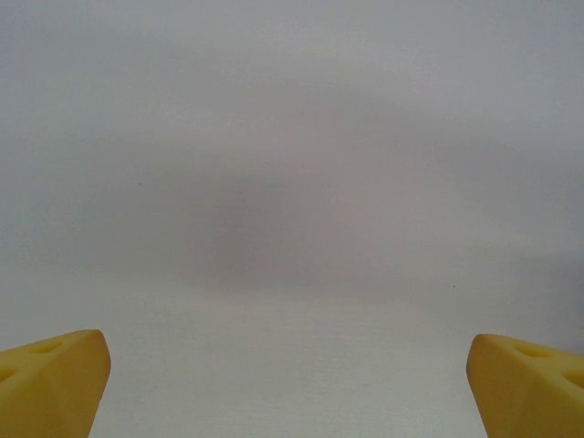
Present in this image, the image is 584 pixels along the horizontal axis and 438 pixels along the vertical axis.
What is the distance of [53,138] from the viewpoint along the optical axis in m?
0.261

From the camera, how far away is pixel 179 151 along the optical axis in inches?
10.71

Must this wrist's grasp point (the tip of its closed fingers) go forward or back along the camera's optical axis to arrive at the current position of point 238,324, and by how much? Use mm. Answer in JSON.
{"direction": "forward", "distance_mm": 146}

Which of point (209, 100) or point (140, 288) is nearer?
point (140, 288)

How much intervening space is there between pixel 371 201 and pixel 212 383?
0.173 meters

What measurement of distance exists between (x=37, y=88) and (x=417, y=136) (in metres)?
0.306

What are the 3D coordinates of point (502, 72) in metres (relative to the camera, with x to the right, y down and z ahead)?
(0.207, -0.142, 0.343)

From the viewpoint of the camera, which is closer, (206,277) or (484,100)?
(206,277)

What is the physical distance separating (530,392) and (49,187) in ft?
0.941

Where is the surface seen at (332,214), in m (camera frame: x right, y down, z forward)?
(0.033, -0.003, 0.273)

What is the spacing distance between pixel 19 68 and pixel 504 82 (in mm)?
420

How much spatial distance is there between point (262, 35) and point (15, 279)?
0.881 ft

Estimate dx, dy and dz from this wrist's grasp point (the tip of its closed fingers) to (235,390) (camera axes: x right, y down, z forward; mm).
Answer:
(-36, 74, 134)

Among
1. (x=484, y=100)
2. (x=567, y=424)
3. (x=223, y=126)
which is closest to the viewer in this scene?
(x=567, y=424)

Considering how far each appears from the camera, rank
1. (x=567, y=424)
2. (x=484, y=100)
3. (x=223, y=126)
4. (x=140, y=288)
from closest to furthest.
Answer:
(x=567, y=424)
(x=140, y=288)
(x=223, y=126)
(x=484, y=100)

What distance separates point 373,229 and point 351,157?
0.062 meters

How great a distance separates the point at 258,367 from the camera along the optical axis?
233mm

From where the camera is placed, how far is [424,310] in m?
0.260

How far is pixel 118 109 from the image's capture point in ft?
0.903

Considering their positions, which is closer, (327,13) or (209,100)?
(209,100)

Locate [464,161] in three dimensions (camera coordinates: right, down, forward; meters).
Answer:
(0.151, -0.049, 0.305)

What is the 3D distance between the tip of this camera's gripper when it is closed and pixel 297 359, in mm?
156

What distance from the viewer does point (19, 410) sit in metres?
0.065

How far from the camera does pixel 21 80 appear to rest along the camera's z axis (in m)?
0.272

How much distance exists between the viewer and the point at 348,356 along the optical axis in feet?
0.796

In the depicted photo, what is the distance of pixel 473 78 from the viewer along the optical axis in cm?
33.5

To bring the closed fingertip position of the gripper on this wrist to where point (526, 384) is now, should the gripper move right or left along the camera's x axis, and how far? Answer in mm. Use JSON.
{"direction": "right", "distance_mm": 47}
